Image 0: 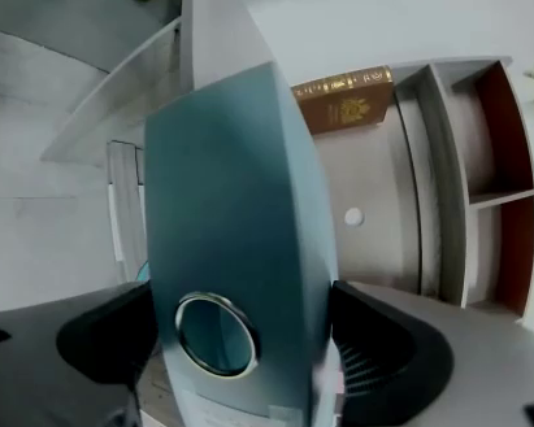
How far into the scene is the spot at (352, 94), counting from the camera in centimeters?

Approximately 33.4 centimeters.

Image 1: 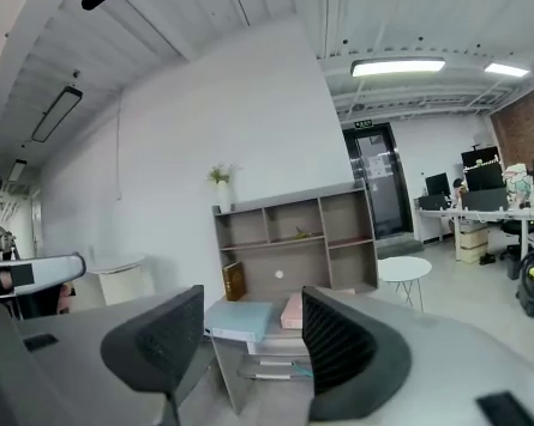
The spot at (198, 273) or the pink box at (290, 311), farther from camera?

The spot at (198, 273) sits farther back.

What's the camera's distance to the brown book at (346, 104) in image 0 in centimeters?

It's about 36.6 centimeters away.

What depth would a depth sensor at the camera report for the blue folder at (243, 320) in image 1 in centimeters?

The depth is 73.8 centimeters.

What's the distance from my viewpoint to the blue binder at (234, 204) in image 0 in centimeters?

6.0 centimeters, roughly.

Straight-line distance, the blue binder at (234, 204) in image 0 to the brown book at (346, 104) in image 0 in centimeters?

Around 42.0 centimeters.

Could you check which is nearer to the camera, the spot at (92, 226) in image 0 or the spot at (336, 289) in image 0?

the spot at (336, 289) in image 0

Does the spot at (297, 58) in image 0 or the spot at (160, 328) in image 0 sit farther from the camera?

The spot at (297, 58) in image 0 is the farther one.

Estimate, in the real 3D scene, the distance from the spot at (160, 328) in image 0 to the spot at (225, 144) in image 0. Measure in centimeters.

It's about 7.7 centimeters.

